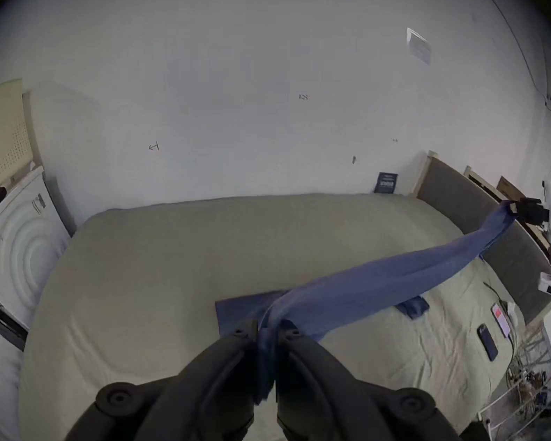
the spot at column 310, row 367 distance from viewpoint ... 6.1 centimeters
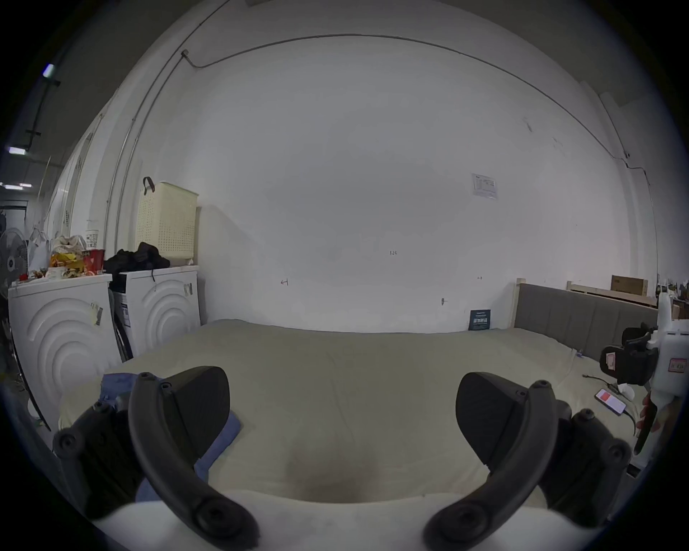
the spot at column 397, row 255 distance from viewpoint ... 116.6 centimeters
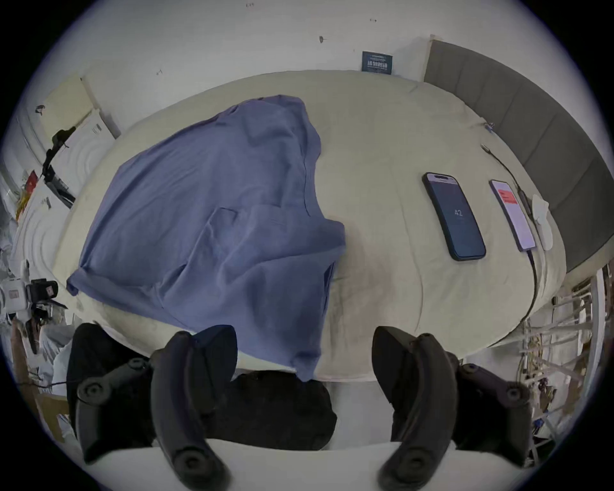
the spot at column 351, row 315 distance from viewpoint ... 17.3 centimeters
